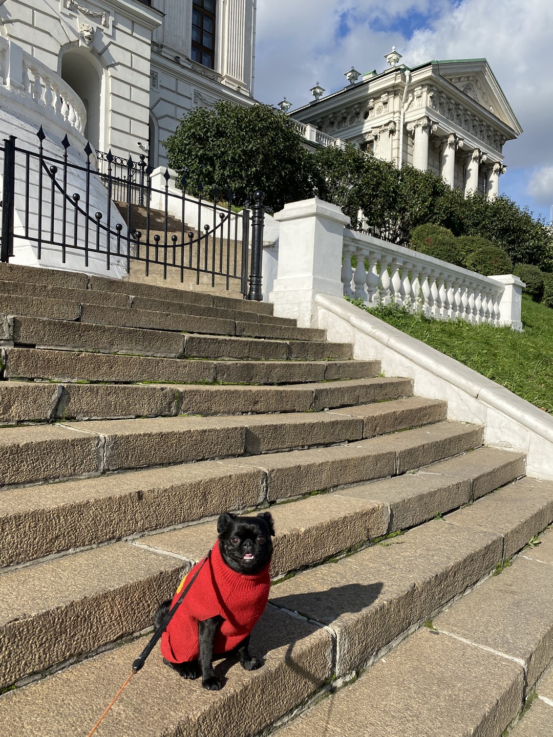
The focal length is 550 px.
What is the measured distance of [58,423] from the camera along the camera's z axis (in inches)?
119

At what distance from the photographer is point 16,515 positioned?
2.00 m

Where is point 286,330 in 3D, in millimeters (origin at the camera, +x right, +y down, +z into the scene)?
(112, -422, 6184)

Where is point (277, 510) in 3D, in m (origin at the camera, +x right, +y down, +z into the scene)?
(0.01, 0.77, 2.98)

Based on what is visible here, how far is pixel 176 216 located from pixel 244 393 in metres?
10.9

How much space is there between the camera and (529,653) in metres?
2.42

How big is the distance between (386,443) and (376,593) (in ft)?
6.58

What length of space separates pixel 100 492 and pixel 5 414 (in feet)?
2.66

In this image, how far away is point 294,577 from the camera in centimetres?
259

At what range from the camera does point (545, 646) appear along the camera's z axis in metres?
2.61

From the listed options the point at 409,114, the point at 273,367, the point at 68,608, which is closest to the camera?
the point at 68,608

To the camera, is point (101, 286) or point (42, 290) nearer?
point (42, 290)

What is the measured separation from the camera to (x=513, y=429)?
5.34 metres

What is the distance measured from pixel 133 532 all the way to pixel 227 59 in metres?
26.7

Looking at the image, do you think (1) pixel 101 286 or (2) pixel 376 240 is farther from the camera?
(2) pixel 376 240

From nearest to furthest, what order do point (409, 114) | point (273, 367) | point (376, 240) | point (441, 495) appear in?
point (441, 495)
point (273, 367)
point (376, 240)
point (409, 114)

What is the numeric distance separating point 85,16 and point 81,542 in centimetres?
2039

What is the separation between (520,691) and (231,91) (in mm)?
26182

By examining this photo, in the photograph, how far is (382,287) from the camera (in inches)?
333

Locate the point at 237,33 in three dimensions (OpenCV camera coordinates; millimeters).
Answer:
(-1788, -15323, 25172)

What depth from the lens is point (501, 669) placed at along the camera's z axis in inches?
91.0

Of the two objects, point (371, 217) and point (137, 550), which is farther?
point (371, 217)

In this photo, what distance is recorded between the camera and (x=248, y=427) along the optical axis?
347cm
